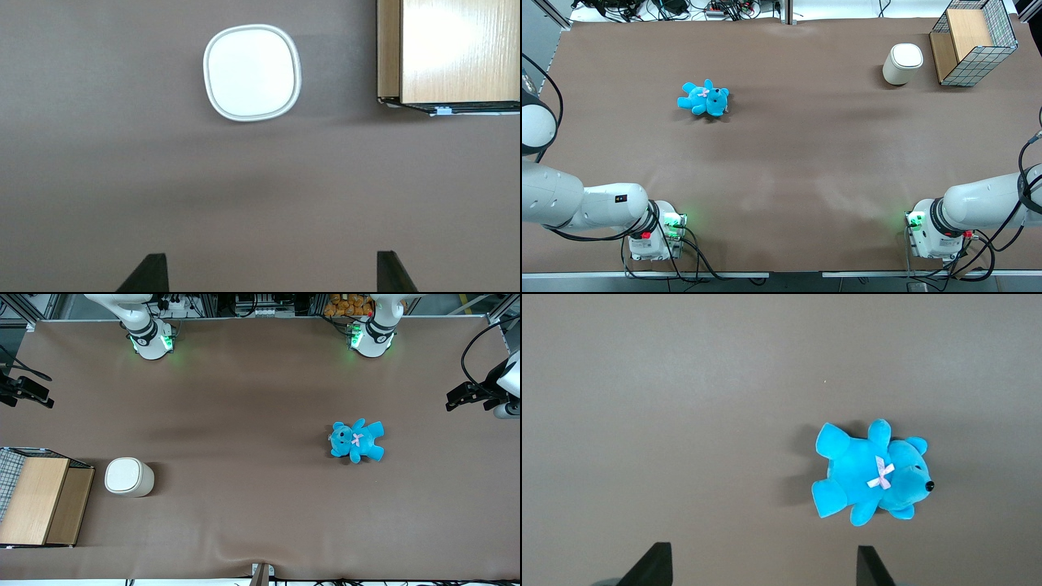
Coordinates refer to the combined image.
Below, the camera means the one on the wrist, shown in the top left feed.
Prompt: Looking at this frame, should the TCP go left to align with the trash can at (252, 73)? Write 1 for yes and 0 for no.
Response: 1

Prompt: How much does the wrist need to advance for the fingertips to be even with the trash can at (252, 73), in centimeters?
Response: approximately 34.1 cm

